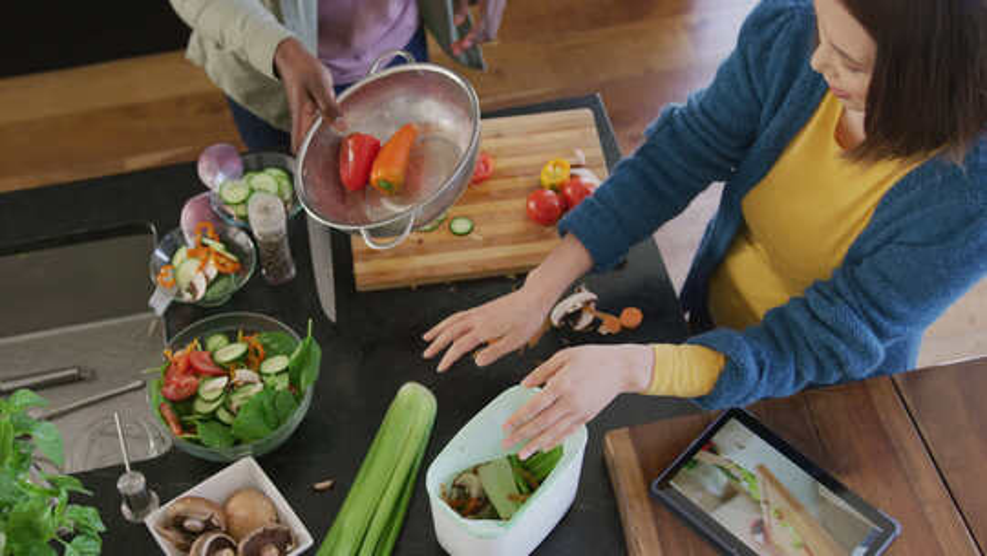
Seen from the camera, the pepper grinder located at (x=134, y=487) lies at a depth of 5.1 feet.
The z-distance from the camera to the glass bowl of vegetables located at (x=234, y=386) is 5.3 feet.
